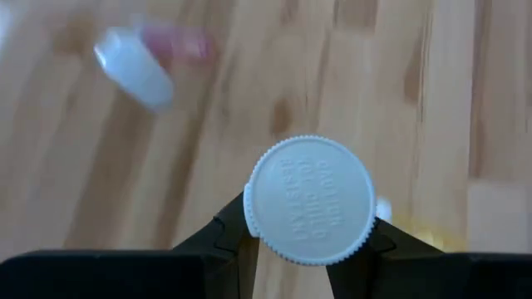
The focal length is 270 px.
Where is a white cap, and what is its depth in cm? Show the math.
Location: (309, 193)
Edge pixels: (259, 162), (365, 239)
Apparent size = sqrt((365 - 259)^2 + (239 - 162)^2) = 131 px
True size: about 2.8 cm
Distance from the camera = focal length * true size / apparent size = 270 * 2.8 / 131 = 5.8 cm
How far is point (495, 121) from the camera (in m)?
0.22
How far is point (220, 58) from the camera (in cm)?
24.5
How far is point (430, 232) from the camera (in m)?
0.20
